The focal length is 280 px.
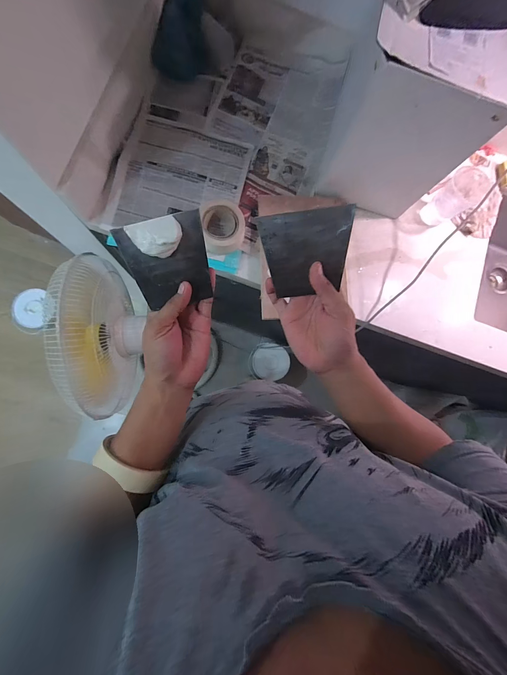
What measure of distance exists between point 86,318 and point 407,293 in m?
0.759

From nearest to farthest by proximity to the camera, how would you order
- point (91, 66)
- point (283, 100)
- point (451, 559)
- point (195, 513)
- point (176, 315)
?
point (451, 559)
point (195, 513)
point (176, 315)
point (91, 66)
point (283, 100)

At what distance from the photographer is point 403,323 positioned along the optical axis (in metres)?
0.688

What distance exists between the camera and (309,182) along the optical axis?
2.328 ft

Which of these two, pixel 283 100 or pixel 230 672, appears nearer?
pixel 230 672

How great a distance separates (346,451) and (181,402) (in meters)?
0.202

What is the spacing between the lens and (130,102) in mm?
633

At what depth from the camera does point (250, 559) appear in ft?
0.676

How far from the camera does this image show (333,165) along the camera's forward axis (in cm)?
62.6

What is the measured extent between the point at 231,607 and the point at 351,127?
0.719 m

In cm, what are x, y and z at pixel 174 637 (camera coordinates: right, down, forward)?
(-4.7, 18.0, 16.7)

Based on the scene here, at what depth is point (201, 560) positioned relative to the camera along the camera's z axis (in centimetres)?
20.7

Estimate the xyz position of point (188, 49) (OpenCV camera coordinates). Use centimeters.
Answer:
(-16.0, -70.9, 68.6)

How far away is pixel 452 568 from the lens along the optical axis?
0.181 meters

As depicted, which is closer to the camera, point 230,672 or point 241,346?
point 230,672

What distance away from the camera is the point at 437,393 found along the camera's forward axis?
4.317 ft

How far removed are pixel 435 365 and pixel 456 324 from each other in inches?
26.84

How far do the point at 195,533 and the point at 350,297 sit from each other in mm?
593

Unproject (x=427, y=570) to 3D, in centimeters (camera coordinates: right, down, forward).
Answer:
(11.3, 15.2, 18.1)

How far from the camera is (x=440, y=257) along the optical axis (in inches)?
28.35

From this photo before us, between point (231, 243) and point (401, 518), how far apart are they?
0.573 metres

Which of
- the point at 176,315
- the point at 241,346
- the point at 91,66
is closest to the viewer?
the point at 176,315

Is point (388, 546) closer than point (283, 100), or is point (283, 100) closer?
point (388, 546)
